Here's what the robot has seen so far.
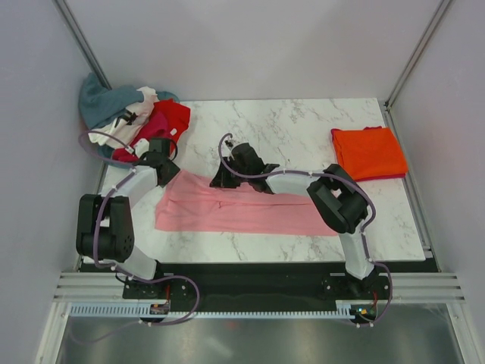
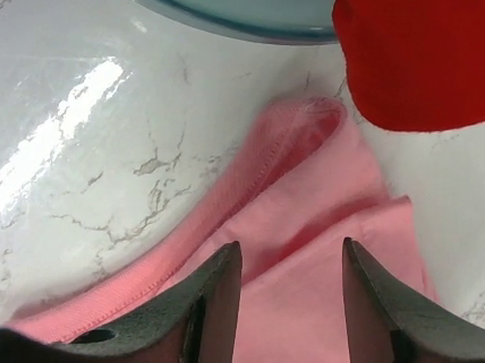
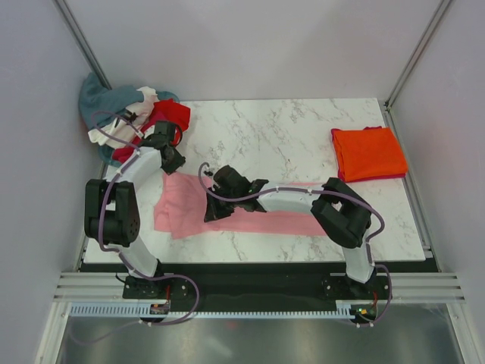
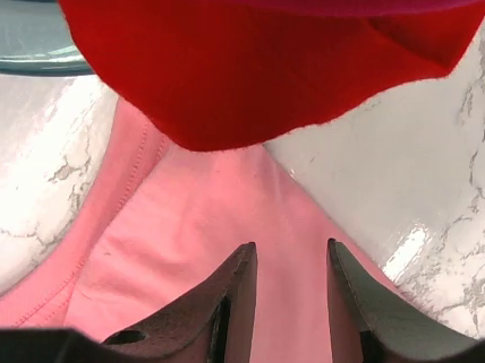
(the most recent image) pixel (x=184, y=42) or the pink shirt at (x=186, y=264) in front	Pixel (x=184, y=42).
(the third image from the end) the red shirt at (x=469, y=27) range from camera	8 cm.
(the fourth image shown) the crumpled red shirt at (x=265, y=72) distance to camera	9 cm.
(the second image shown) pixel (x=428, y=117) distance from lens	10 cm.
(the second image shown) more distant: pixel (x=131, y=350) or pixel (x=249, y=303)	Pixel (x=249, y=303).
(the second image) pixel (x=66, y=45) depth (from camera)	17 cm.
